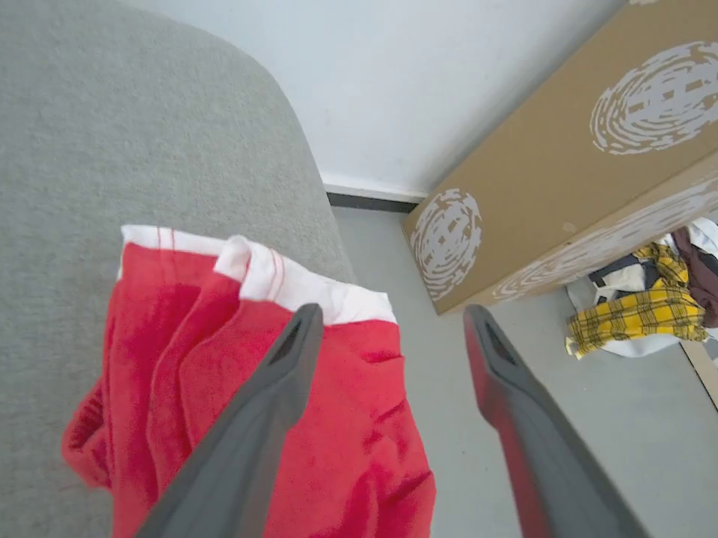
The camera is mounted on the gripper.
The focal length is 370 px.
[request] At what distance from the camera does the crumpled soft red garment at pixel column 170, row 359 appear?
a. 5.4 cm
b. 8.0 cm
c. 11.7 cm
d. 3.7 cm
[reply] c.
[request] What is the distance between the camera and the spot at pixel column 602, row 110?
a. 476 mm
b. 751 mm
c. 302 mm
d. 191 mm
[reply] a.
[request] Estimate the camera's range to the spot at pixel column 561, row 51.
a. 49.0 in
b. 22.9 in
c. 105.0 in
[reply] b.
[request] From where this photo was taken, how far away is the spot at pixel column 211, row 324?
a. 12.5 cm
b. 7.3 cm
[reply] a.
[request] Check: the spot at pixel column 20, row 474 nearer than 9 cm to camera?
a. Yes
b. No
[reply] b.
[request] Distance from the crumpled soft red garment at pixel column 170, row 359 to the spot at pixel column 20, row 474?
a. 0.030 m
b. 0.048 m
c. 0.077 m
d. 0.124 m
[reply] c.
